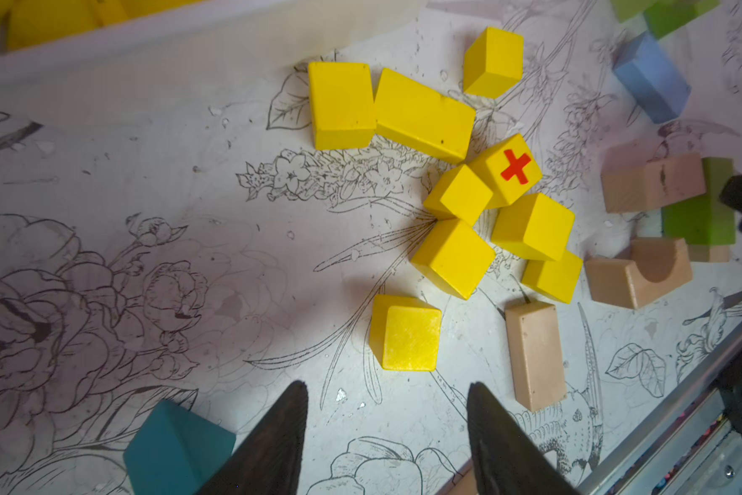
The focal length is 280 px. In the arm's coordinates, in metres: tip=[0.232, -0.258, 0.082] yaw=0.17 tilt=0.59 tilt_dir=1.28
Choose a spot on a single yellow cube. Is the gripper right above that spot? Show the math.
Single yellow cube: at (407, 335)
Going straight down, the gripper lands at: (354, 338)
Offset right in the image ≈ 0.022 m
Offset up in the image ≈ 0.007 m
Image right, in the arm's axes = (cos(yaw), sin(yaw)) = (cos(0.17), sin(0.17)) = (0.986, 0.169)
Image up, in the arm's axes = (-sin(yaw), cos(yaw)) = (-0.169, 0.986)
Move = offset right × image right + offset up × image up = 0.022 × (0.986, 0.169) + 0.007 × (-0.169, 0.986) = (0.021, 0.011) m
New position = tip + move = (0.232, -0.258) + (0.021, 0.011) = (0.253, -0.247) m
Length of the move = √(0.021² + 0.011²) = 0.024 m
Lined up (within 0.02 m)? 0.024 ≥ 0.02, so no
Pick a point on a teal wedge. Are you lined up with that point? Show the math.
Teal wedge: at (174, 449)
Going straight down, the gripper lands at: (354, 338)
Offset right in the image ≈ -0.081 m
Offset up in the image ≈ -0.035 m
Image right, in the arm's axes = (cos(yaw), sin(yaw)) = (cos(0.17), sin(0.17)) = (0.986, 0.169)
Image up, in the arm's axes = (-sin(yaw), cos(yaw)) = (-0.169, 0.986)
Move = offset right × image right + offset up × image up = -0.081 × (0.986, 0.169) + (-0.035) × (-0.169, 0.986) = (-0.074, -0.048) m
New position = tip + move = (0.232, -0.258) + (-0.074, -0.048) = (0.158, -0.306) m
Length of the move = √((-0.074)² + (-0.048)²) = 0.088 m
Lined up (within 0.02 m)? 0.088 ≥ 0.02, so no
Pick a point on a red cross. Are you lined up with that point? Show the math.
Red cross: at (515, 167)
Going straight down, the gripper lands at: (354, 338)
Offset right in the image ≈ 0.087 m
Offset up in the image ≈ 0.092 m
Image right, in the arm's axes = (cos(yaw), sin(yaw)) = (cos(0.17), sin(0.17)) = (0.986, 0.169)
Image up, in the arm's axes = (-sin(yaw), cos(yaw)) = (-0.169, 0.986)
Move = offset right × image right + offset up × image up = 0.087 × (0.986, 0.169) + 0.092 × (-0.169, 0.986) = (0.070, 0.105) m
New position = tip + move = (0.232, -0.258) + (0.070, 0.105) = (0.302, -0.153) m
Length of the move = √(0.070² + 0.105²) = 0.126 m
Lined up (within 0.02 m)? 0.126 ≥ 0.02, so no
